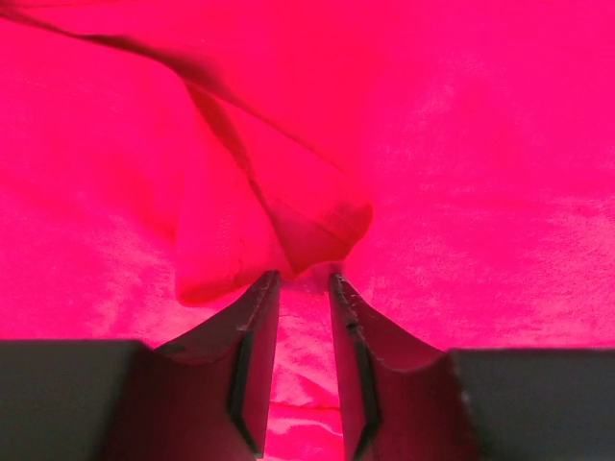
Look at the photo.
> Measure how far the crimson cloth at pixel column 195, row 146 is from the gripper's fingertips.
~2.6 inches
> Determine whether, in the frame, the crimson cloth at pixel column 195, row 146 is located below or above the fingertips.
above
